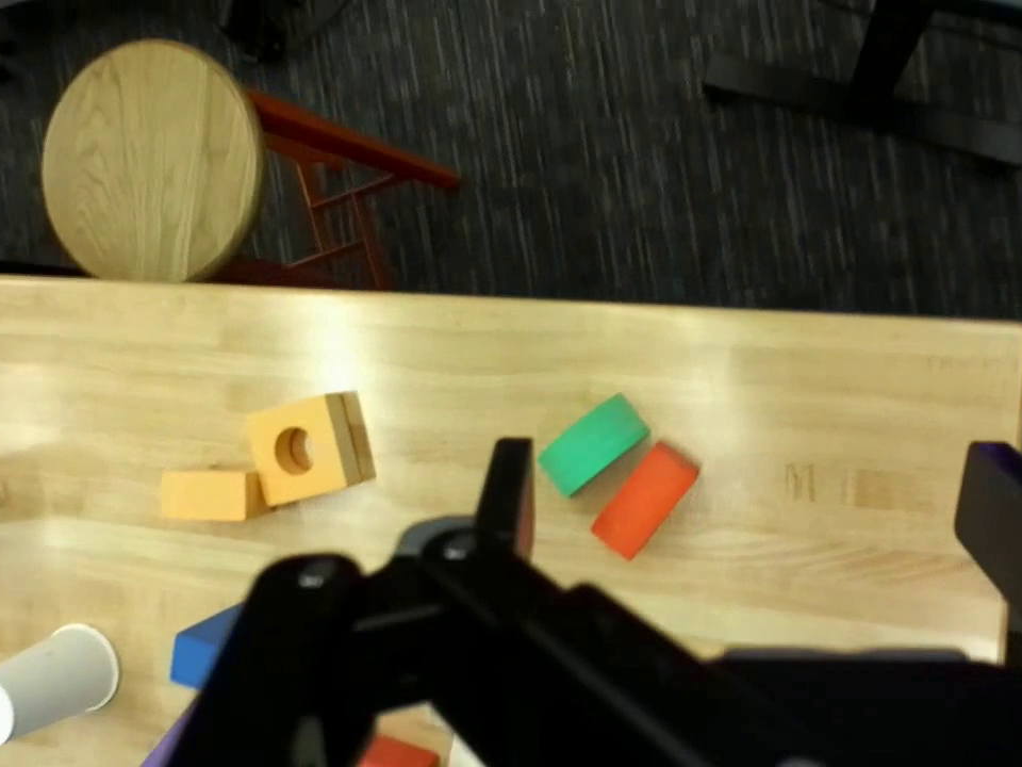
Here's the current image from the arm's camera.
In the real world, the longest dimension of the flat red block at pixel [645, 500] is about 0.084 meters.
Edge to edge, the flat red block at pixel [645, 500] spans 0.037 meters.
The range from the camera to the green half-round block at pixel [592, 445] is 0.543 meters.
